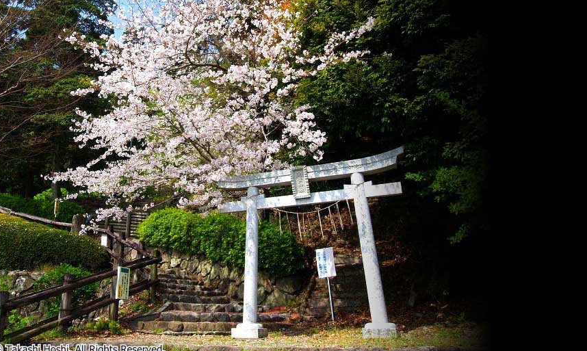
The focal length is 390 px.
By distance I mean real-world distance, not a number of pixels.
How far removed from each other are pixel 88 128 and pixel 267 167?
424 cm

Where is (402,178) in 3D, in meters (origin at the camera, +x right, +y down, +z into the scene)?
(2.40, 0.06, 8.71)

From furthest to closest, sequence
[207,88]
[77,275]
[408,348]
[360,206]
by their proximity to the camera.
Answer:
1. [207,88]
2. [77,275]
3. [360,206]
4. [408,348]

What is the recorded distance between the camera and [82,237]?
10.7m

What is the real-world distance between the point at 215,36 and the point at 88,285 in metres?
6.83

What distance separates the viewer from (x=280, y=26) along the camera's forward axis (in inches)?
365

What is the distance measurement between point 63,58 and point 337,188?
11.0 m

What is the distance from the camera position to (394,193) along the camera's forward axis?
707cm

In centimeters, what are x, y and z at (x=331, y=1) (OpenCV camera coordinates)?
(88, -404, 901)

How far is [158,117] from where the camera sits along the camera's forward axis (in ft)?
26.4

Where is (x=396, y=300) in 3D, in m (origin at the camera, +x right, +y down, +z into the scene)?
(2.49, 3.02, 9.60)

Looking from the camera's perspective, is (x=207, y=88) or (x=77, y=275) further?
(x=207, y=88)

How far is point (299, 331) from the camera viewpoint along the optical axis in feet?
25.6

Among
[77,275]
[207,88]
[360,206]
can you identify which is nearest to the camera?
[360,206]

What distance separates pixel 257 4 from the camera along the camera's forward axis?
34.8ft

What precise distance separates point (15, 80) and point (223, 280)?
8.90m

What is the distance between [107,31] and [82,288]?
18503mm

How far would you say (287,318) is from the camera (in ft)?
31.3

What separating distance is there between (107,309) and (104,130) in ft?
14.0

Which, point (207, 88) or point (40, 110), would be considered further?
point (40, 110)

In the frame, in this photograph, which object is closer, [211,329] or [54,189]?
[211,329]

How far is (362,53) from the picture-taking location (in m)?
8.38

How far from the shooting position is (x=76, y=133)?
708 inches
